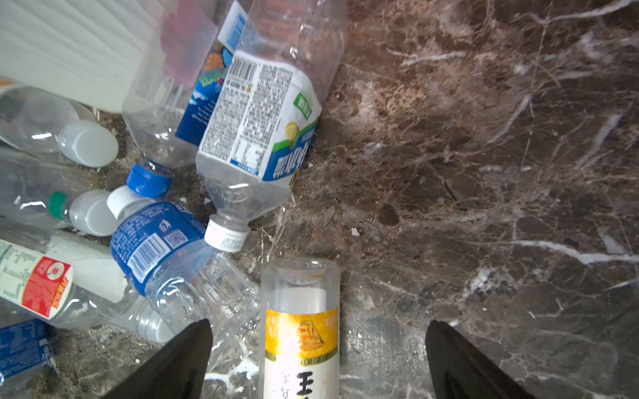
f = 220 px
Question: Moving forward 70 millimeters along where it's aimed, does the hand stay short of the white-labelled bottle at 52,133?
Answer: Yes

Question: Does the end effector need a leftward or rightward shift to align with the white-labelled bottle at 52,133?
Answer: Left

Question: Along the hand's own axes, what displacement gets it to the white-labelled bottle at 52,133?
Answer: Left by 246 millimeters, up by 51 millimeters and forward by 158 millimeters

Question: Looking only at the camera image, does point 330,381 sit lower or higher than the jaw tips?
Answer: Lower

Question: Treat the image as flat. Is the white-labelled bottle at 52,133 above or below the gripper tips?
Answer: Above

